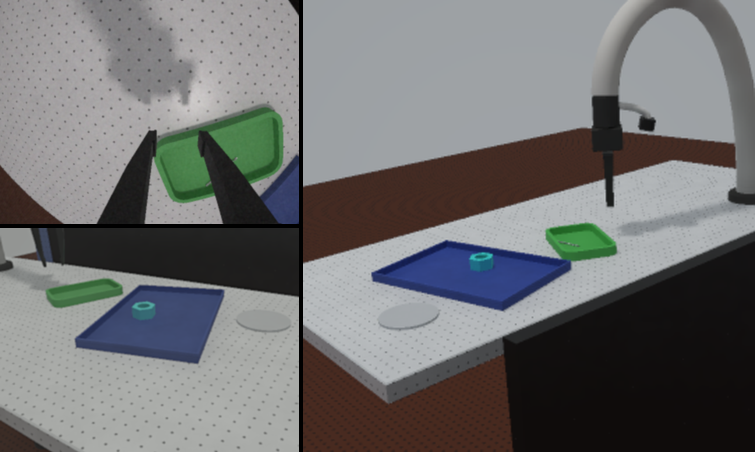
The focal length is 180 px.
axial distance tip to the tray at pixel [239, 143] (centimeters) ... 5.8
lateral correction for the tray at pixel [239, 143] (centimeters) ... right: 8.4
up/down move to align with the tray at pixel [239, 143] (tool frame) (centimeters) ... down: 4.3
